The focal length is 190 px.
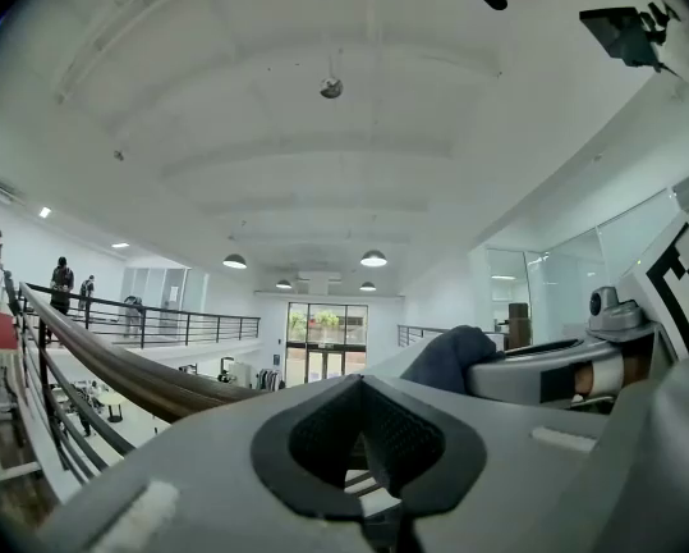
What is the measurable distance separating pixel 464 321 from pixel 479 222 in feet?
5.372

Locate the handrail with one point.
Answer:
(124, 369)

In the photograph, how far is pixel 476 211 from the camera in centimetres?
204.3

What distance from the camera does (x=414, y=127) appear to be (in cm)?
227.1

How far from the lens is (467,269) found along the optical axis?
277.8 centimetres

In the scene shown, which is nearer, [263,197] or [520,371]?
[520,371]

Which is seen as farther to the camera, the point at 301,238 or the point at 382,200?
the point at 301,238

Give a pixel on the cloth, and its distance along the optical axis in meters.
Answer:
(449, 355), 0.120 meters

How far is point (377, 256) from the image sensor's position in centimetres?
362.1

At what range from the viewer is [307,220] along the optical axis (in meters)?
4.647

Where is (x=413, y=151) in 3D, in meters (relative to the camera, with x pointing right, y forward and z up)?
(1.053, 2.645, 1.969)

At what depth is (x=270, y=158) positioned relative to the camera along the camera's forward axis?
2.921 m

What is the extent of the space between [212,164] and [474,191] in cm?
424.7

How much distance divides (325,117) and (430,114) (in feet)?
4.656

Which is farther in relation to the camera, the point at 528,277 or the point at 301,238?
the point at 301,238

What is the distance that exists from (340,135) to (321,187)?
1.205m

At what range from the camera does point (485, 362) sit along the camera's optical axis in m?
0.110

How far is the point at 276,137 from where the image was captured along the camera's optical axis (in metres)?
2.570

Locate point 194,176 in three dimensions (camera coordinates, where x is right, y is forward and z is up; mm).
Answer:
(-2986, 3135, 1991)
